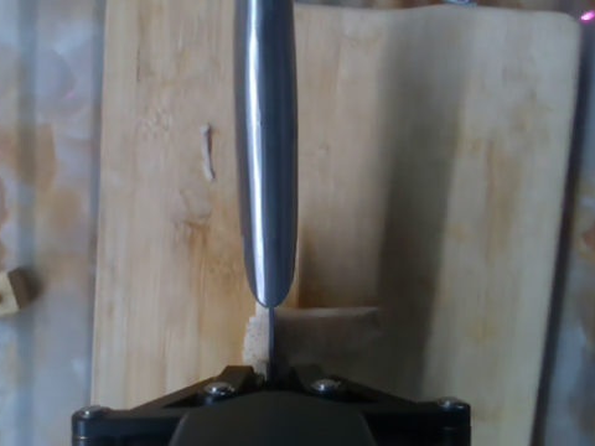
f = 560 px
[INFO] the point at x=336, y=166 distance from viewpoint (centimetres): 28.5
[INFO] the point at x=24, y=207 depth (centimetres): 30.4
[INFO] the point at x=405, y=55 depth estimate (centimetres): 27.9
[INFO] depth at the point at x=215, y=250 (centimetres): 29.0
